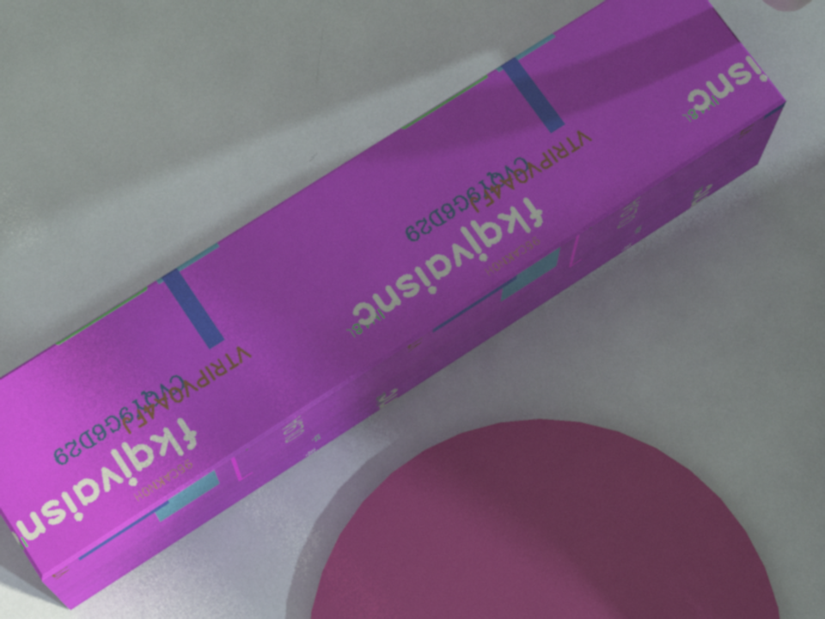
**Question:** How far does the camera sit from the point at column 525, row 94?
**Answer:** roughly 45.4cm

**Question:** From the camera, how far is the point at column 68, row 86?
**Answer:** roughly 49.8cm

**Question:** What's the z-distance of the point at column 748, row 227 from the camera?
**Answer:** roughly 48.8cm

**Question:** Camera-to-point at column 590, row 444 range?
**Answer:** roughly 46.9cm

